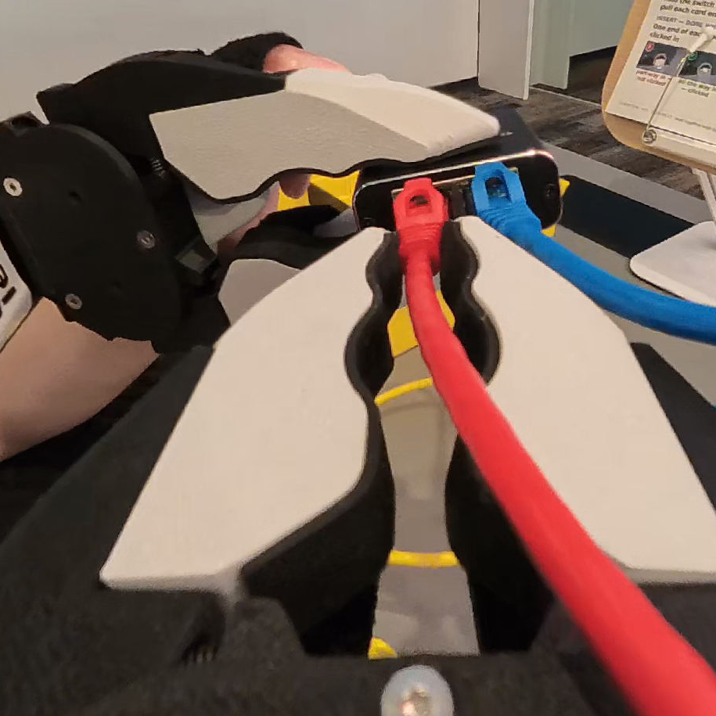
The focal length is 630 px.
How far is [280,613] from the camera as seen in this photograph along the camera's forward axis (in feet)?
0.21

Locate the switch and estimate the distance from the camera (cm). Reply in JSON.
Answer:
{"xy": [522, 177], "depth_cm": 14.5}

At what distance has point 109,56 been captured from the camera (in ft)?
8.61

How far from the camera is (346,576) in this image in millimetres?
78

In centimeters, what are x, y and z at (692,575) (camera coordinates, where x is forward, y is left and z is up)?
(6.4, -3.4, -2.2)

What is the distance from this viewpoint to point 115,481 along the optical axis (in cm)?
8.0

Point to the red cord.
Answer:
(428, 298)

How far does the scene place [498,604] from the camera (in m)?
0.32

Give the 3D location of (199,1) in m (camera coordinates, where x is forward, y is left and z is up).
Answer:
(2.682, 0.690, 1.586)

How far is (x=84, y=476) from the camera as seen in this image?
81 mm

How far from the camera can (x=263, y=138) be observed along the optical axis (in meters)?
0.16

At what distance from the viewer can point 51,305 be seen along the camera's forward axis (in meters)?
0.37
